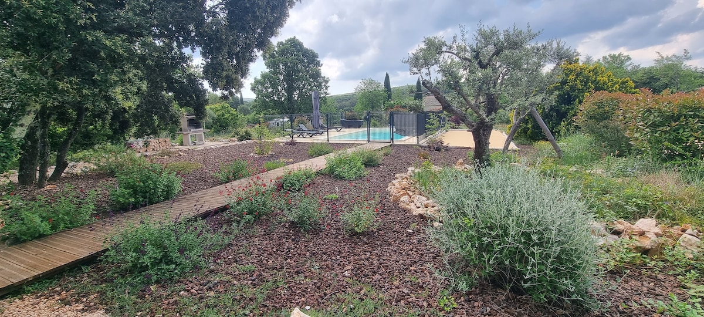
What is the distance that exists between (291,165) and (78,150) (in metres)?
4.99

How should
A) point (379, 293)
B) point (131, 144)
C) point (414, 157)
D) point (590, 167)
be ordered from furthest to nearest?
point (131, 144) → point (414, 157) → point (590, 167) → point (379, 293)

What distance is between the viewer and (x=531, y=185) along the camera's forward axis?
229 cm

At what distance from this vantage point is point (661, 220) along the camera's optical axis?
3088 millimetres

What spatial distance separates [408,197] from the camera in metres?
4.33

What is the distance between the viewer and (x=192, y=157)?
9703mm

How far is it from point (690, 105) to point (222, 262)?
694 cm

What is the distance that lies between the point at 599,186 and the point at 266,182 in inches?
200

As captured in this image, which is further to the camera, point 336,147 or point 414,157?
point 336,147

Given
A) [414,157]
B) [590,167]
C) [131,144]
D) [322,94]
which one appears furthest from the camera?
[322,94]

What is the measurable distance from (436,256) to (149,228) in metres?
2.69

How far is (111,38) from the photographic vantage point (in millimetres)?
3799

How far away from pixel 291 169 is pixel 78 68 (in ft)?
11.3

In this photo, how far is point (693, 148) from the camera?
453 cm

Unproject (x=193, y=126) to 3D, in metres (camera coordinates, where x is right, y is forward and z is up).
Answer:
(-7.43, 13.97, 1.50)

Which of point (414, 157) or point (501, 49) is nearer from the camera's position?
point (501, 49)

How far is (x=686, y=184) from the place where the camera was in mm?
3650

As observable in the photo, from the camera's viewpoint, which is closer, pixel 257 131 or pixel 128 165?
pixel 128 165

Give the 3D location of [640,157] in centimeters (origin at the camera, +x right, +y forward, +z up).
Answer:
(499, 514, 3)

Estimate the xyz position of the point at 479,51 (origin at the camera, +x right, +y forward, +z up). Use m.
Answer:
(2.37, 5.54, 1.99)

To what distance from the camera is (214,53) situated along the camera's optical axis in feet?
17.2

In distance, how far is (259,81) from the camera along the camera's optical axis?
99.2ft

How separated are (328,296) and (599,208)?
317 cm
